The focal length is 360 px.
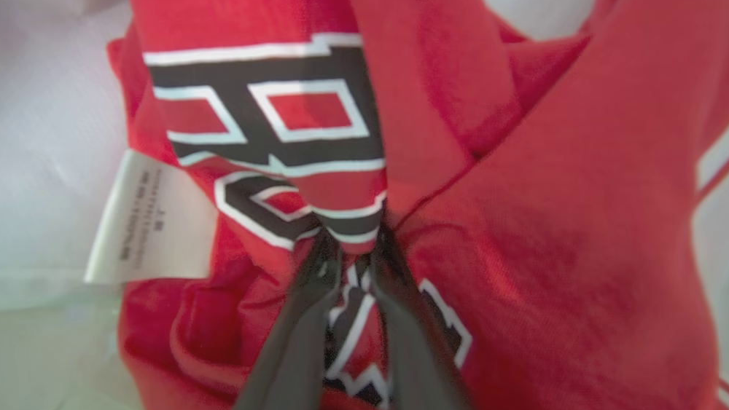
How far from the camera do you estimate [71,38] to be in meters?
0.17

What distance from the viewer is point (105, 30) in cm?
16.5

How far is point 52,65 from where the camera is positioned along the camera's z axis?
17.0 cm

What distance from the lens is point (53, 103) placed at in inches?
6.86

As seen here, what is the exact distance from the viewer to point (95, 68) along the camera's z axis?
0.17 metres

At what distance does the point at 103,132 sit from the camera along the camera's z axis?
179 mm

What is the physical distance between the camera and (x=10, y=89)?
0.17 metres

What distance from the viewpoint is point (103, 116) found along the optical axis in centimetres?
17.8

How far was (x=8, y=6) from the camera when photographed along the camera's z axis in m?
0.16
